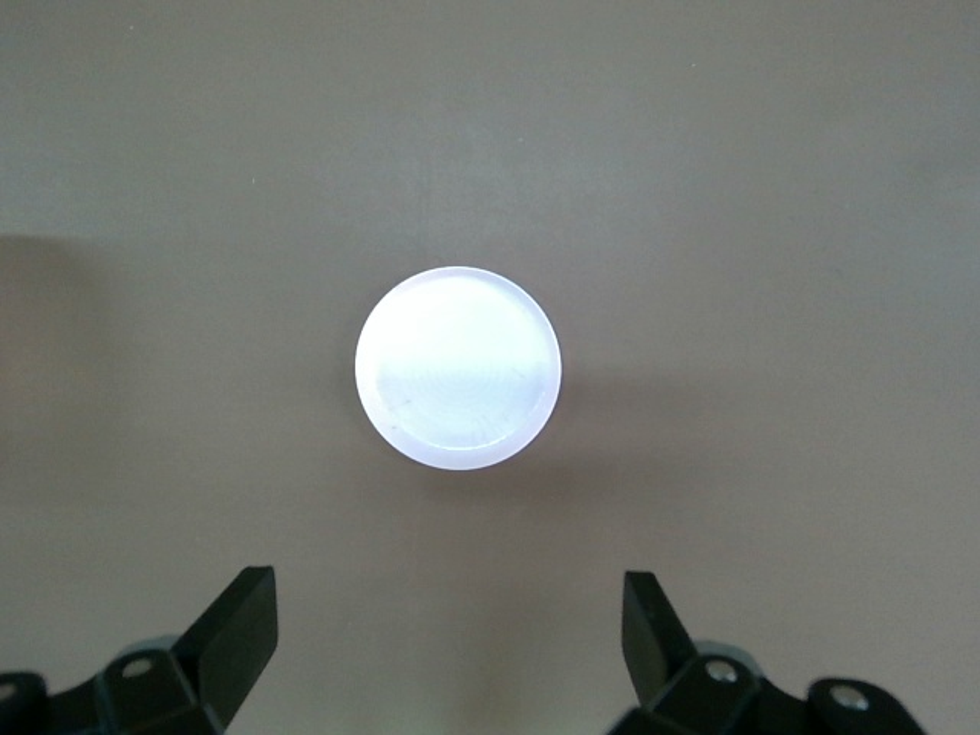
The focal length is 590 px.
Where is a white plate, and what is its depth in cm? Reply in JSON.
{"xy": [457, 363], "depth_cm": 53.9}
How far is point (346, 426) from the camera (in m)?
0.558
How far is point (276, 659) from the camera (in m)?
0.599
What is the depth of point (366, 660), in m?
0.595
